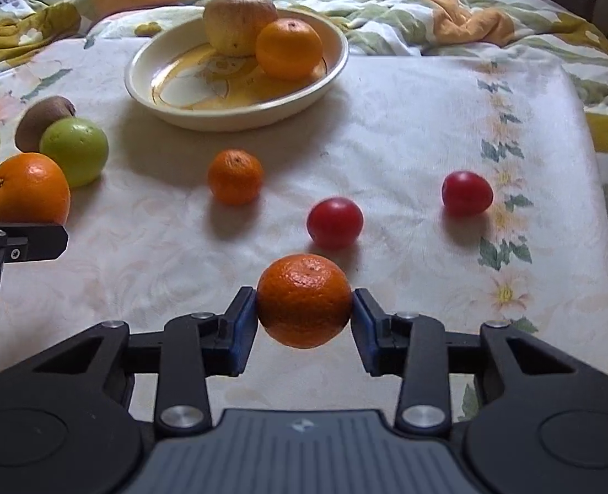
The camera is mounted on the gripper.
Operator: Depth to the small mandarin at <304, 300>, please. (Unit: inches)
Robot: 5.0 inches.
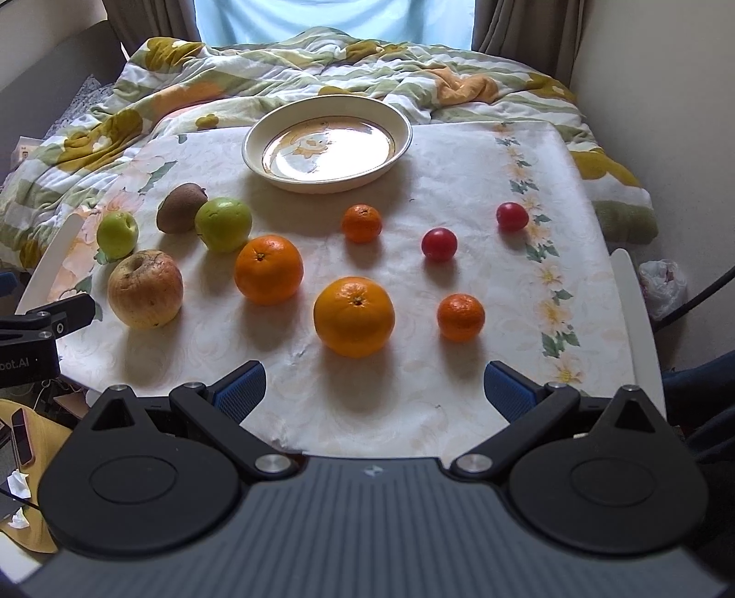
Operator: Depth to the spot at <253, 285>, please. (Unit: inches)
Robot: 9.9 inches.
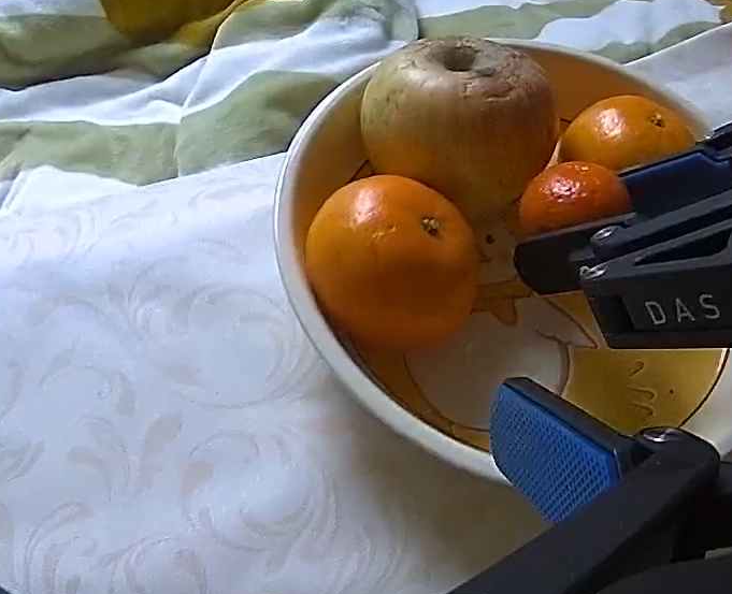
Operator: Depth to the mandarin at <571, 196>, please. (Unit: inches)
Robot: 9.3 inches.
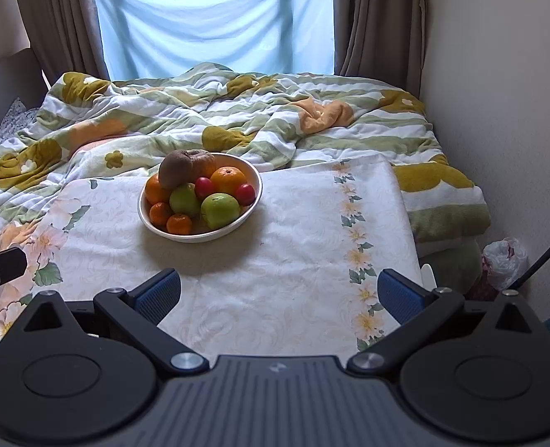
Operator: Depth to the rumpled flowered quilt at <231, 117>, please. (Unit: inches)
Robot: 41.2 inches.
